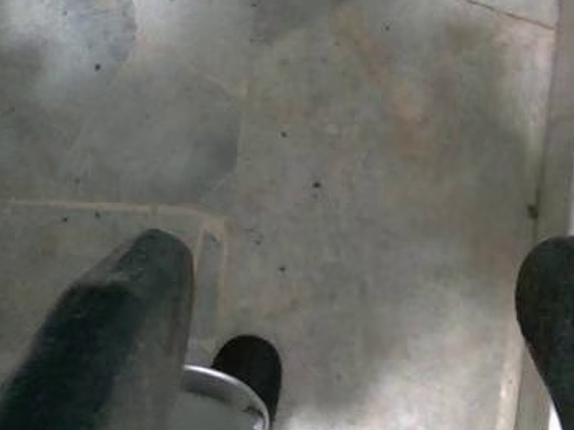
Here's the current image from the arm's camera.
Along the viewing direction, how far away is point (x=390, y=0) in meters? Roughly 0.659 m
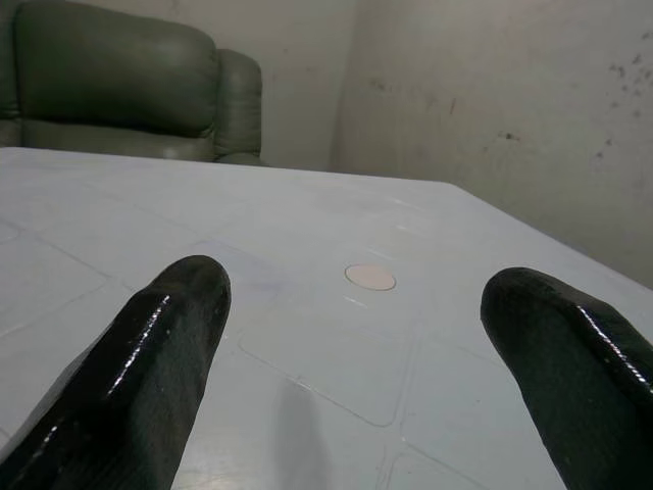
Along the viewing direction, how far away is point (x=1, y=202) in meters? Roughly 0.402 m
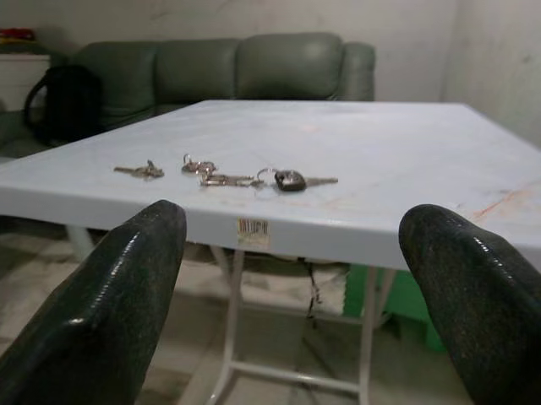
Along the viewing direction, how far away is point (x=440, y=256) in meters? Roughly 0.081 m
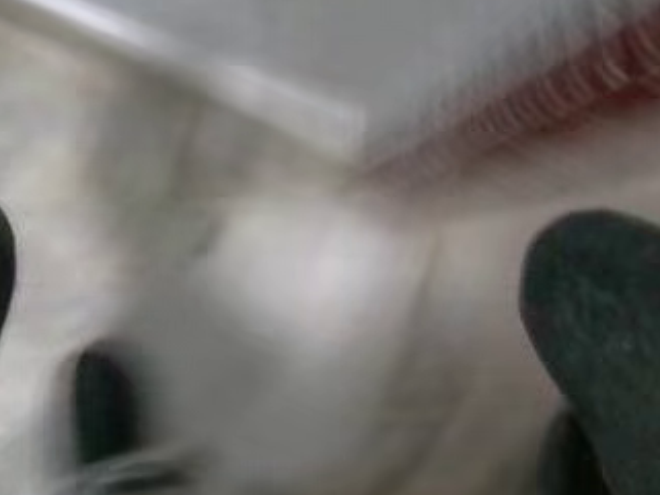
Along the viewing direction, how far away is point (x=589, y=259) in meters? Roughly 0.094 m
